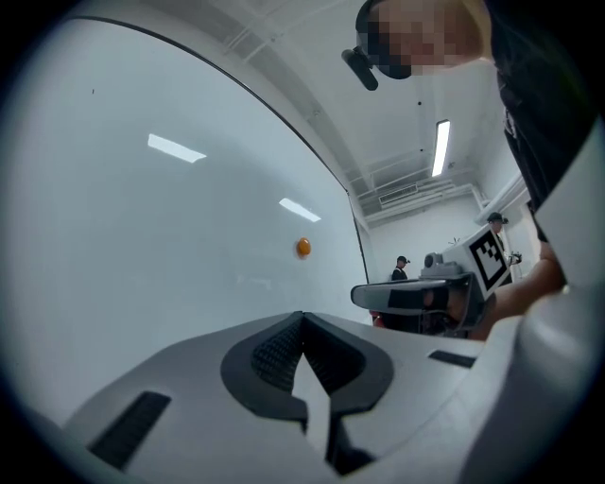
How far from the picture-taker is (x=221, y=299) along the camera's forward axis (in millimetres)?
121

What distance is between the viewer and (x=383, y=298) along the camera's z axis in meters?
0.129

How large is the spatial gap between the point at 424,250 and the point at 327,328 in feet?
12.881

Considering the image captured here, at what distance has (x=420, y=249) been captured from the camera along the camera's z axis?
282.4 cm

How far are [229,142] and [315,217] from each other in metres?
0.222

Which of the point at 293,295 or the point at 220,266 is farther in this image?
the point at 293,295

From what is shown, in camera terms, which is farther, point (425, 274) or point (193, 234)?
point (425, 274)

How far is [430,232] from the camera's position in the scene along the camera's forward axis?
272.6 cm

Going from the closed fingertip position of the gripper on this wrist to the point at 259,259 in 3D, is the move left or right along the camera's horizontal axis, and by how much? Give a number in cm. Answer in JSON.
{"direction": "left", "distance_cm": 6.0}

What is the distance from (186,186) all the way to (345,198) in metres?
0.612

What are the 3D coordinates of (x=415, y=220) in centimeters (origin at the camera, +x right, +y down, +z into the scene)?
(283.6, -55.3, 299.5)

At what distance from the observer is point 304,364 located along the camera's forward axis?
16.9cm

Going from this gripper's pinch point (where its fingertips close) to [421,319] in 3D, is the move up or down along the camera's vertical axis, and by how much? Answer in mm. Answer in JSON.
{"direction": "down", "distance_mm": 44}

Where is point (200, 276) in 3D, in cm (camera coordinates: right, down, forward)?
(-9.1, 3.1, 11.2)

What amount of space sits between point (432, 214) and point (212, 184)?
4.260m

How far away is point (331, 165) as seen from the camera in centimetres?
210.9

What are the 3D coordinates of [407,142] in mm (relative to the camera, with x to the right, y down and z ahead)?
(1955, -1861, 1944)

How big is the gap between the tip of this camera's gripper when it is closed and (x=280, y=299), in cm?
8.1

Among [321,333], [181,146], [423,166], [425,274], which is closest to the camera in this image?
[321,333]

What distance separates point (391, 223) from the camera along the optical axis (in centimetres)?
335.9

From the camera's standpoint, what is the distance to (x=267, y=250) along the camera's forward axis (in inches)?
7.28

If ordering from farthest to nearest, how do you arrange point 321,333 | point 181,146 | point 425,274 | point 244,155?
point 244,155 → point 425,274 → point 181,146 → point 321,333

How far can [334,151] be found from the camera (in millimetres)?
2304

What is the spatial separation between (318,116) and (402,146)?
168.2cm

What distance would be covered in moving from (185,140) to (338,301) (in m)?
0.390

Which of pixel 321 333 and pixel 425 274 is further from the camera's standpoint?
pixel 425 274

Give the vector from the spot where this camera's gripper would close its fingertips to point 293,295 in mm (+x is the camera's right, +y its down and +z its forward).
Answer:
(-20, 24, 91)
